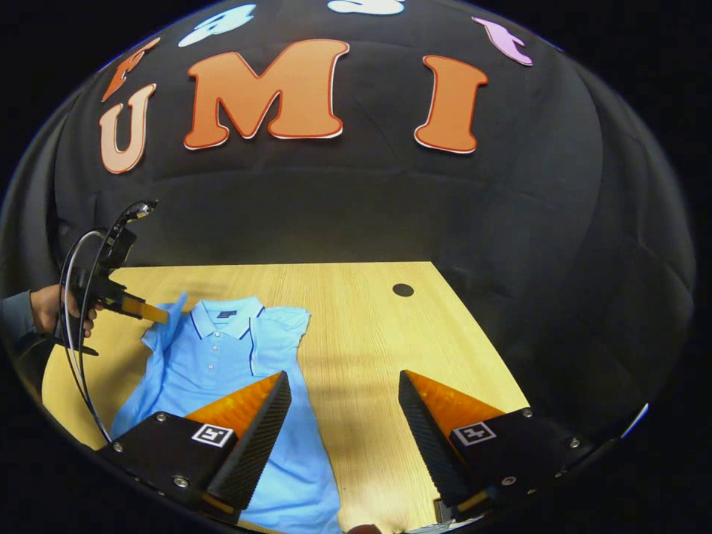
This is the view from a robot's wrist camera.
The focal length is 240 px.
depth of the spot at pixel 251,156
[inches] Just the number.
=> 16.0
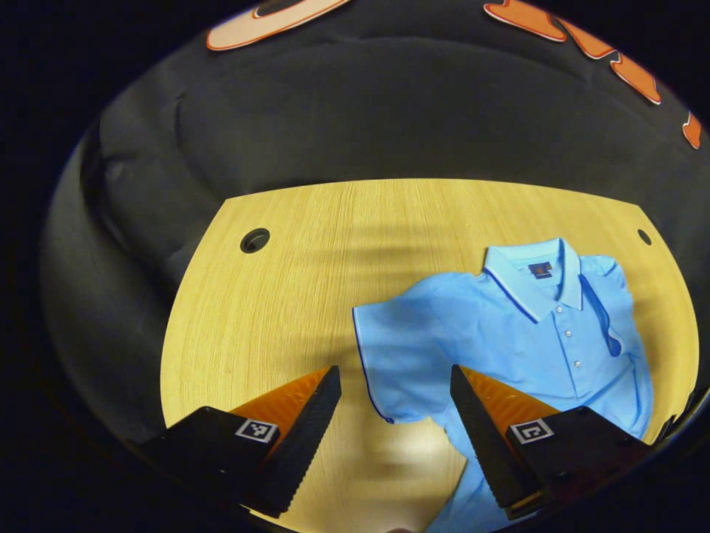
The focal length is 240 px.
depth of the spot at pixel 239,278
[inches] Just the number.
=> 12.4
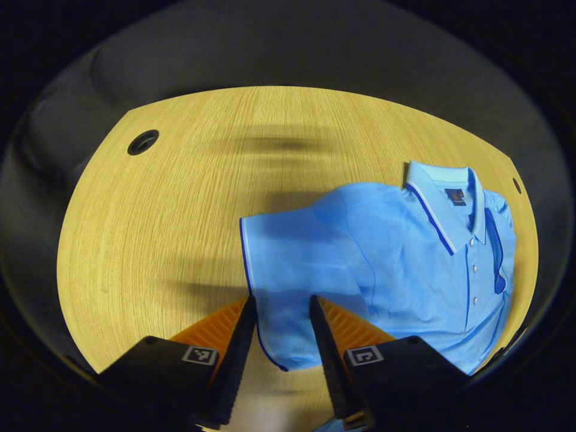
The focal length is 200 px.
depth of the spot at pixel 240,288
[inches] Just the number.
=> 5.4
